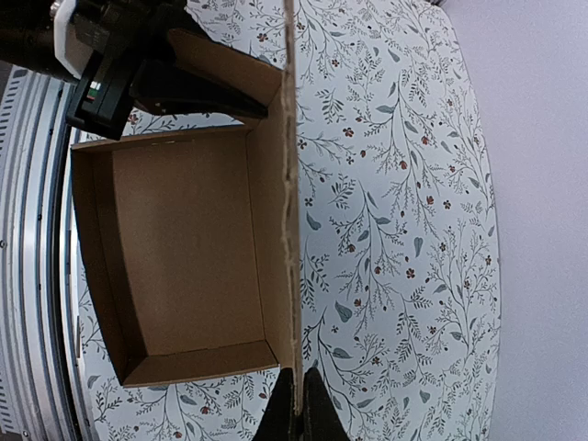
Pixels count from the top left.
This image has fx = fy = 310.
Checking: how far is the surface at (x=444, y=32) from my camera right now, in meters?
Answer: 0.577
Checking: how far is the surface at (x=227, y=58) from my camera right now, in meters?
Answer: 0.153
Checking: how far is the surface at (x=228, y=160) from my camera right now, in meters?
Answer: 0.340
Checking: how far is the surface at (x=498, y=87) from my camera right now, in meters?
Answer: 0.500
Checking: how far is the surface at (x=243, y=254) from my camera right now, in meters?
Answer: 0.355
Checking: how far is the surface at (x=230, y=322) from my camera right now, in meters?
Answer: 0.353
